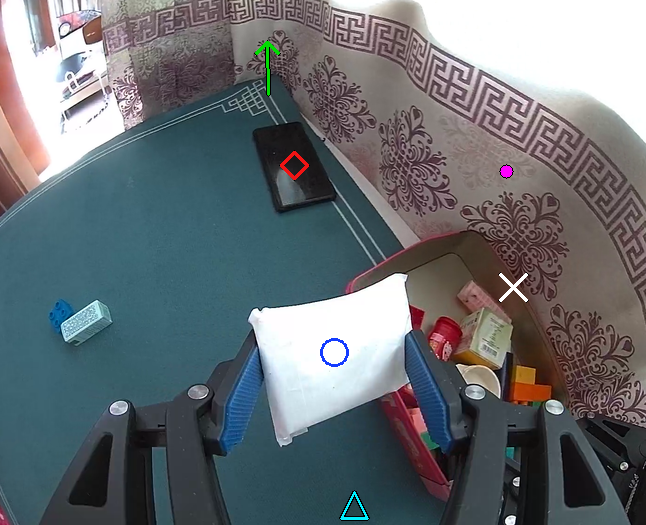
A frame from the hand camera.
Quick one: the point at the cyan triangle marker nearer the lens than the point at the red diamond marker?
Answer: yes
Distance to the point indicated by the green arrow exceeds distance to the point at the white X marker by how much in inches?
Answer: 4.2 in
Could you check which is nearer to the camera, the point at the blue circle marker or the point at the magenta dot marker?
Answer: the point at the blue circle marker
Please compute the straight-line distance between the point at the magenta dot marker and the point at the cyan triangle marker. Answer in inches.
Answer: 13.3 in
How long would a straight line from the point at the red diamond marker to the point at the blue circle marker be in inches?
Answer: 12.1 in
